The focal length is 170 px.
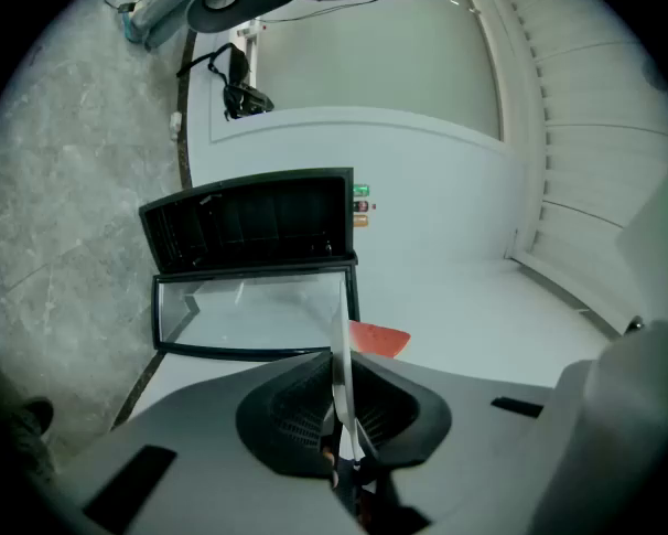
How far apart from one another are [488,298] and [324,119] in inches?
57.68

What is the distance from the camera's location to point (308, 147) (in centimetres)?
81.7

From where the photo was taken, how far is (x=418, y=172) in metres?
0.881

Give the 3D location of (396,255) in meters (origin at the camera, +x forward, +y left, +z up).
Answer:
(1.080, -0.420, 0.083)

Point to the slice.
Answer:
(378, 336)

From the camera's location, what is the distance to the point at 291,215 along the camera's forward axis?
91.5cm

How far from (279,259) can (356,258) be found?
0.339 metres

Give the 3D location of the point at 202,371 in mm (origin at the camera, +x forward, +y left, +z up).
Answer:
(575, 603, -469)

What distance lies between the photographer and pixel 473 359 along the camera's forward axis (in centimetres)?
53.4

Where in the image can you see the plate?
[342,383]

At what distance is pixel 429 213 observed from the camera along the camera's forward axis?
3.216 feet

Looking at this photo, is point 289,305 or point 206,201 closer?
point 206,201

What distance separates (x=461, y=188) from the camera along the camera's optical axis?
92.2 cm

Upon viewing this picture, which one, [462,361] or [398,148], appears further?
[398,148]

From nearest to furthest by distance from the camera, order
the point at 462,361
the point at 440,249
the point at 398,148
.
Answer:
the point at 462,361
the point at 398,148
the point at 440,249

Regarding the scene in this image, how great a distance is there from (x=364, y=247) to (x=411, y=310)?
47.3 centimetres

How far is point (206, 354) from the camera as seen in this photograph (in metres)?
0.621

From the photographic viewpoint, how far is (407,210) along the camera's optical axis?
3.154 feet

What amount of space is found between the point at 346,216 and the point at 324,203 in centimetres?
30.6
